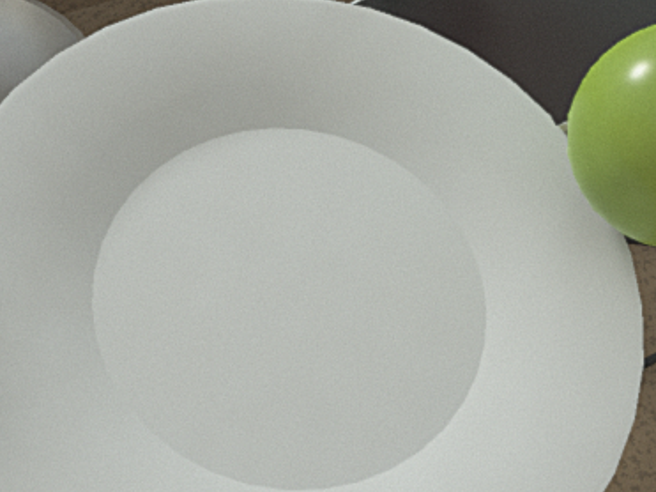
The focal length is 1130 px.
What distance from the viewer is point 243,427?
0.302 meters

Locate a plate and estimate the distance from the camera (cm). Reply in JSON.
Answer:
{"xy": [280, 317], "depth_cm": 31.8}

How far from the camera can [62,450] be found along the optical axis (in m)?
0.284

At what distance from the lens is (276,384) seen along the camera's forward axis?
30.9 centimetres

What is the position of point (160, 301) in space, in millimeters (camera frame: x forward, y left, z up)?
(315, 46, -15)

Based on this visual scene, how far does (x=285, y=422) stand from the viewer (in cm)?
30.4

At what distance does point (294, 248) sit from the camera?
32.9cm

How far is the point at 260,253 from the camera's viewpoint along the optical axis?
326 mm

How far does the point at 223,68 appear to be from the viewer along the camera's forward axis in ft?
1.135

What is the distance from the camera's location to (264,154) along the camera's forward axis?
34.2 cm
